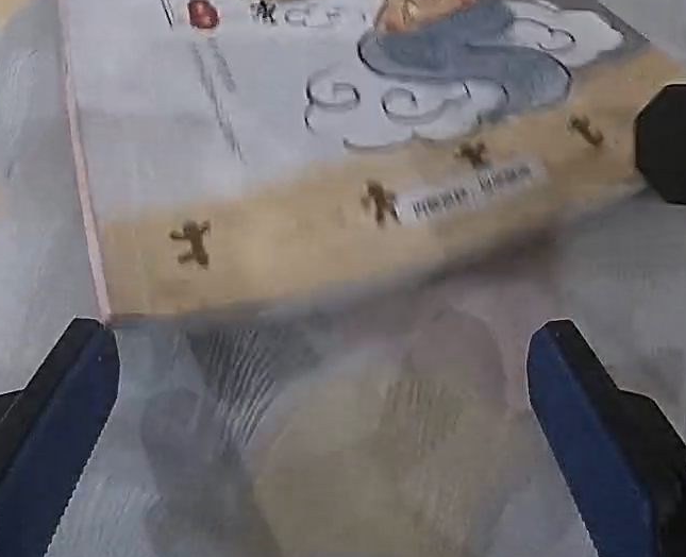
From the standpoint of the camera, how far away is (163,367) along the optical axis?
0.133 m

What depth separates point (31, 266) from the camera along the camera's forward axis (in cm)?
14.1

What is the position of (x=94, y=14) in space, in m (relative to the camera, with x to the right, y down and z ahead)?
(-0.078, -0.080, 0.180)

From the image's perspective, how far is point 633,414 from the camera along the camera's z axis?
86 millimetres

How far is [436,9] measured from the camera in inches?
7.34

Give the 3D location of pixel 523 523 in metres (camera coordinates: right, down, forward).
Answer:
(0.035, 0.050, 0.121)

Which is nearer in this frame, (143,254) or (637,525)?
(637,525)

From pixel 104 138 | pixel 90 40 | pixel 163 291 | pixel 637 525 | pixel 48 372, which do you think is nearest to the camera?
pixel 637 525

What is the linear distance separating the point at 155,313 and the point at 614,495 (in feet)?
0.299

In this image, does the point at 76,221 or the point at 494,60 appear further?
the point at 494,60

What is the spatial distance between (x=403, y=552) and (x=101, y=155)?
0.368ft

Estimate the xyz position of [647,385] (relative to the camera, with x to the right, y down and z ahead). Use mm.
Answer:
(68, 26, 136)

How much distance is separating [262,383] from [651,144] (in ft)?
0.284

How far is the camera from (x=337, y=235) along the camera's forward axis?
0.141 meters

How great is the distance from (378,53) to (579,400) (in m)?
0.117

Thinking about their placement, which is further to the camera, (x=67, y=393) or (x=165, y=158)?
(x=165, y=158)

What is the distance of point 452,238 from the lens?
14.3 cm

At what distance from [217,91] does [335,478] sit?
0.332 ft

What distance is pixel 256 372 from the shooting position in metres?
0.134

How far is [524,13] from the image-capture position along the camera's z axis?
0.188 m

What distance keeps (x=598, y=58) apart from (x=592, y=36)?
0.036ft

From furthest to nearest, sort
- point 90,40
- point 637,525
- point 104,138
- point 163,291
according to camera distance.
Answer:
point 90,40
point 104,138
point 163,291
point 637,525

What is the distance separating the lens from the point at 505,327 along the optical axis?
0.465 ft
